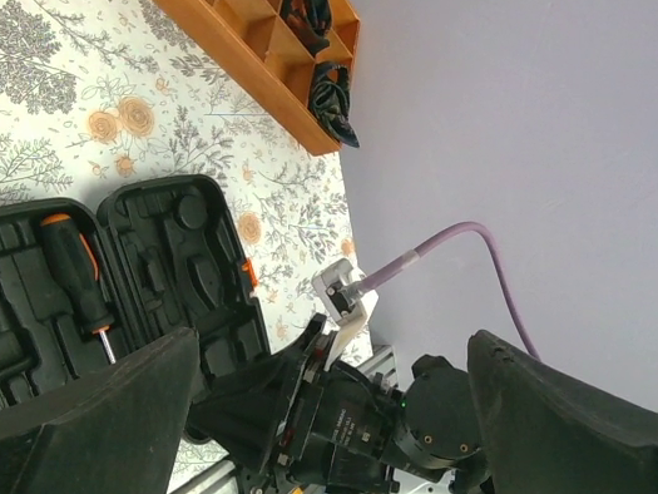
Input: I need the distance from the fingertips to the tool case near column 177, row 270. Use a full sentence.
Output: The tool case near column 177, row 270 lies roughly 372mm from the fingertips.
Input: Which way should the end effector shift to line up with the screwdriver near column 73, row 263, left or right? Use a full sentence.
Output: In this image, the screwdriver near column 73, row 263 sits on the gripper's left.
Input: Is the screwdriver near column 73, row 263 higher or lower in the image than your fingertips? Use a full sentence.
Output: The screwdriver near column 73, row 263 is higher in the image.
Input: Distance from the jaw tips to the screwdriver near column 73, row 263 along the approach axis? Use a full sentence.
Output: Depth-wise, along the approach, the screwdriver near column 73, row 263 lies in front of the fingers by 170mm.
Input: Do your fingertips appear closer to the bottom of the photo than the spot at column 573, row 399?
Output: No.
